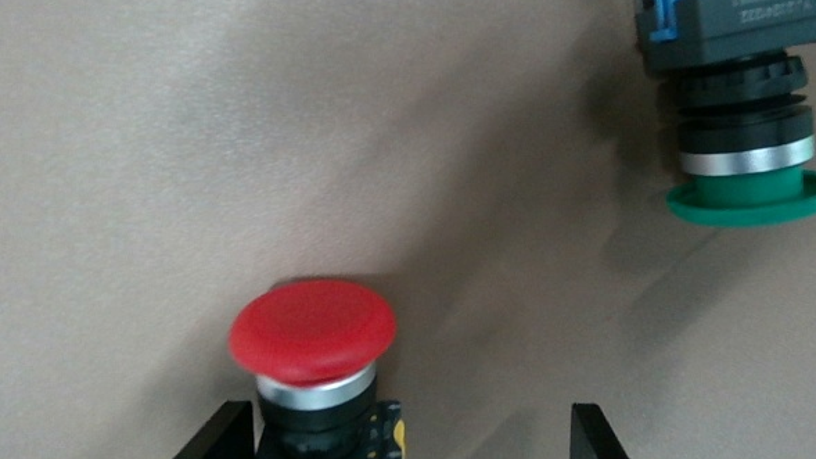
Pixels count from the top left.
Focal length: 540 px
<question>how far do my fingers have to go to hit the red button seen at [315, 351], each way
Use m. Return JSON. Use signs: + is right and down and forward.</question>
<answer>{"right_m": -0.02, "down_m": -0.03, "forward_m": -0.03}</answer>
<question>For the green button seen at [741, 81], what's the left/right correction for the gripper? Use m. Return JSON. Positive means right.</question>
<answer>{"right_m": 0.07}</answer>
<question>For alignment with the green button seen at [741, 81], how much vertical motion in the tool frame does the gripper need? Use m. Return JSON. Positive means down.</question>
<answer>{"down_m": -0.09}</answer>
